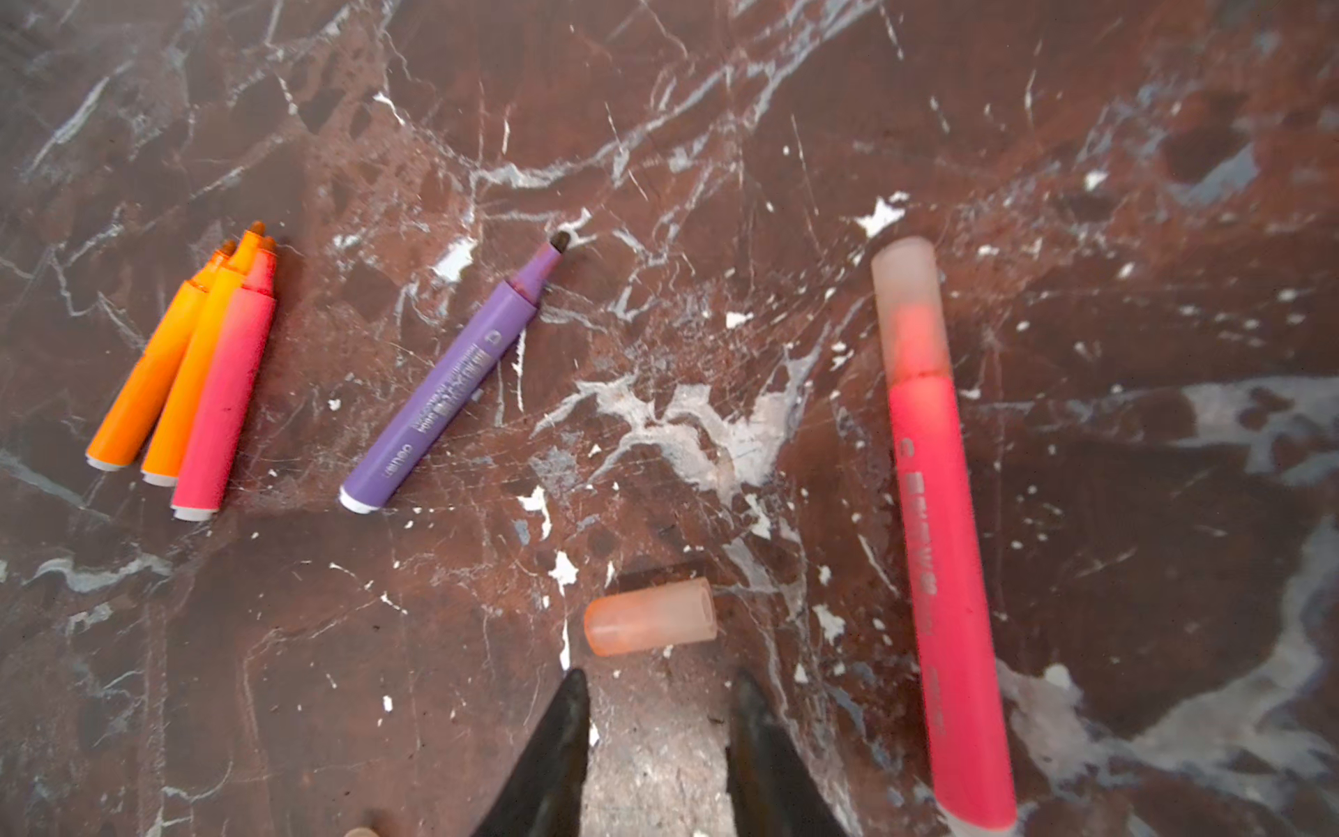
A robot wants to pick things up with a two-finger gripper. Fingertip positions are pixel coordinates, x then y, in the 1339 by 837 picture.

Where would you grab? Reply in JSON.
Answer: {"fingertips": [[444, 347], [494, 409]]}

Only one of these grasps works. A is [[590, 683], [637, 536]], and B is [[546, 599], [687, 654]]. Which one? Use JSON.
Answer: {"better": "A", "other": "slips"}

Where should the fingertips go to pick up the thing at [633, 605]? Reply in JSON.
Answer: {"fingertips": [[536, 599], [789, 638]]}

